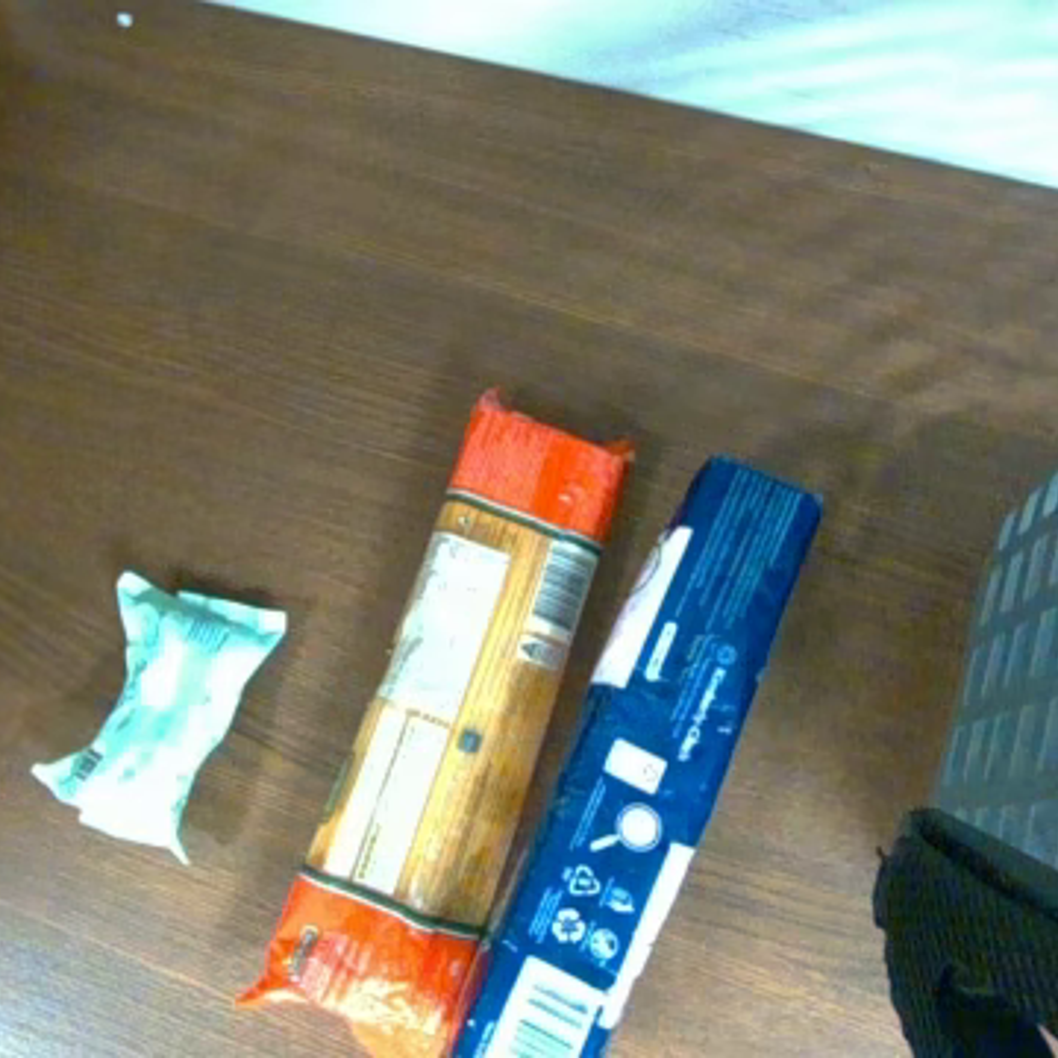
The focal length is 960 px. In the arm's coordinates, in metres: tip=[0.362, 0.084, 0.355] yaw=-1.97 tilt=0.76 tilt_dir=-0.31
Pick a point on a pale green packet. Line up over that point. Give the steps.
Pale green packet: pixel (204, 642)
Where the gripper would land: (487, 838)
Offset right in the picture ≈ -0.132 m
Offset up in the picture ≈ 0.086 m
Picture right, in the arm's axes = (cos(yaw), sin(yaw)) = (cos(-1.97), sin(-1.97)) = (-0.389, -0.921)
Picture up, in the arm's axes = (-sin(yaw), cos(yaw)) = (0.921, -0.389)
Move = offset right × picture right + offset up × picture up = -0.132 × (-0.389, -0.921) + 0.086 × (0.921, -0.389) = (0.131, 0.088) m
Target = tip + move = (0.362, 0.084) + (0.131, 0.088) = (0.493, 0.172) m
Length of the move = √(0.131² + 0.088²) = 0.158 m
Lined up to begin with (within 0.02 m)? 0.158 ≥ 0.02, so no
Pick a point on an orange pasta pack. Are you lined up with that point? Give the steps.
Orange pasta pack: pixel (401, 877)
Where the gripper would land: (487, 838)
Offset right in the picture ≈ -0.037 m
Offset up in the picture ≈ -0.017 m
Picture right, in the arm's axes = (cos(yaw), sin(yaw)) = (cos(-1.97), sin(-1.97)) = (-0.389, -0.921)
Picture up, in the arm's axes = (-sin(yaw), cos(yaw)) = (0.921, -0.389)
Move = offset right × picture right + offset up × picture up = -0.037 × (-0.389, -0.921) + (-0.017) × (0.921, -0.389) = (-0.001, 0.041) m
Target = tip + move = (0.362, 0.084) + (-0.001, 0.041) = (0.361, 0.125) m
Length of the move = √((-0.001)² + 0.041²) = 0.041 m
Lined up (within 0.02 m)? 0.041 ≥ 0.02, so no
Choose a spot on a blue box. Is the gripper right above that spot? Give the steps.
Blue box: pixel (700, 615)
Where the gripper would land: (487, 838)
Offset right in the picture ≈ 0.089 m
Offset up in the picture ≈ 0.088 m
Picture right, in the arm's axes = (cos(yaw), sin(yaw)) = (cos(-1.97), sin(-1.97)) = (-0.389, -0.921)
Picture up, in the arm's axes = (-sin(yaw), cos(yaw)) = (0.921, -0.389)
Move = offset right × picture right + offset up × picture up = 0.089 × (-0.389, -0.921) + 0.088 × (0.921, -0.389) = (0.046, -0.116) m
Target = tip + move = (0.362, 0.084) + (0.046, -0.116) = (0.408, -0.032) m
Length of the move = √(0.046² + (-0.116)²) = 0.125 m
Lined up (within 0.02 m)? 0.125 ≥ 0.02, so no
